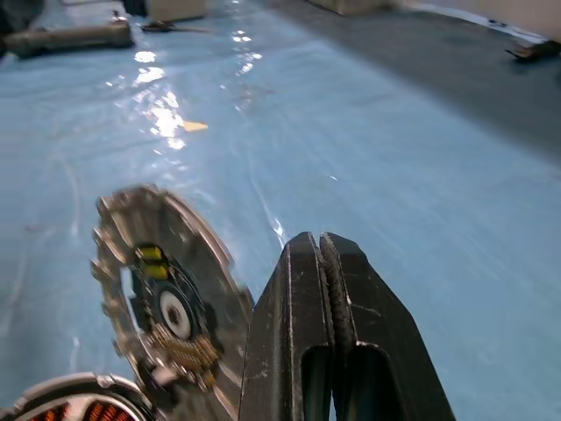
**Need depth of the point at (422, 162) from the camera. A rough figure will do.**
approx. 30 centimetres

**Need depth of the point at (16, 168) from the camera. A rough figure will do.**
approx. 34 centimetres

**Need depth of the point at (316, 91) from the camera. A rough figure will do.**
approx. 43 centimetres

**Need depth of the point at (187, 378) from the camera. A rough figure will do.**
approx. 12 centimetres

**Need depth of the lid @ (171, 303) from the camera. A rough figure will do.**
approx. 12 centimetres

